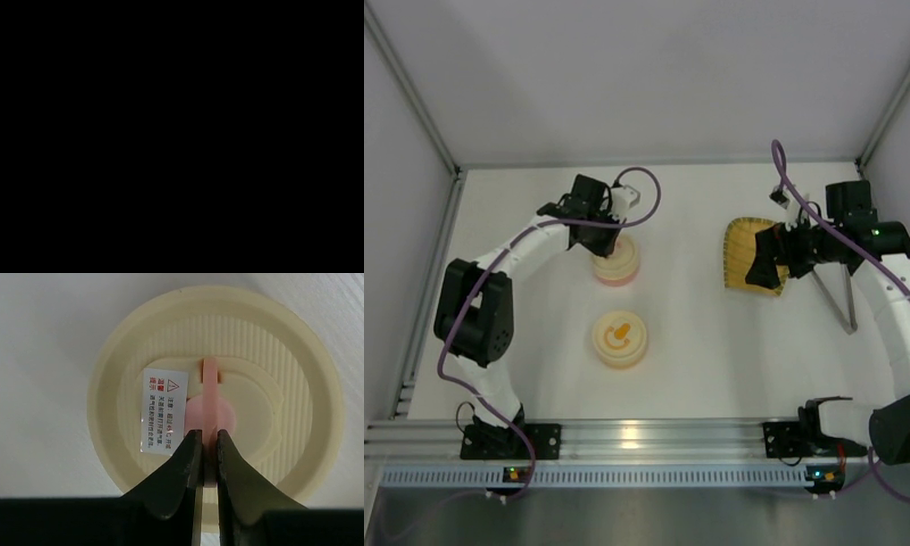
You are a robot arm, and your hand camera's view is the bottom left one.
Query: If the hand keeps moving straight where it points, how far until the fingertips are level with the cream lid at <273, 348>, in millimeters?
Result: Something like 40 mm.
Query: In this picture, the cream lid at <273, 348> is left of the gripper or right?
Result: Right, no doubt.
